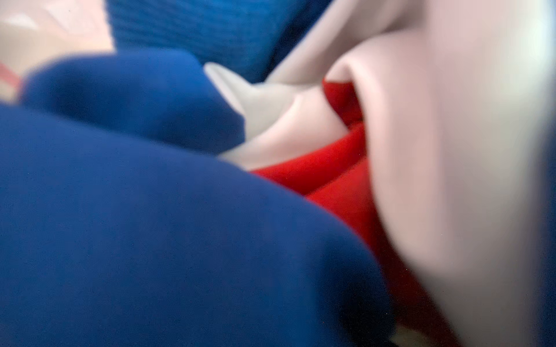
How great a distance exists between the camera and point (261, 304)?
5.2 centimetres

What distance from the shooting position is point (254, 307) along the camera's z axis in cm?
5.1

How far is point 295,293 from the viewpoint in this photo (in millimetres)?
56

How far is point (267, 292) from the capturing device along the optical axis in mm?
53

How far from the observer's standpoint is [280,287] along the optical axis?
0.178 feet
